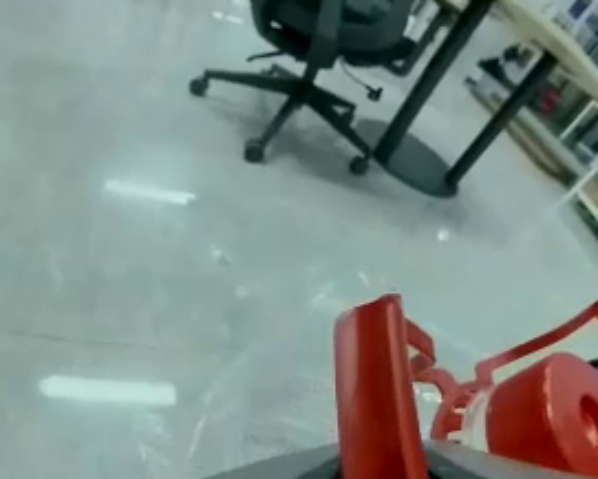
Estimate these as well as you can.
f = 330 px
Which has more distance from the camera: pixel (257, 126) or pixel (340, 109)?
The farther one is pixel (340, 109).
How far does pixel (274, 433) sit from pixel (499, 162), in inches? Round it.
Just about 96 inches.
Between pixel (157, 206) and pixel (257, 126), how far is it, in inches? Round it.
I'd say 21 inches.
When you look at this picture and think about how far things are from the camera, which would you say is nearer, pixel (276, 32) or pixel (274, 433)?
The closer one is pixel (274, 433).
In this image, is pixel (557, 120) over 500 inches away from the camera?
No.
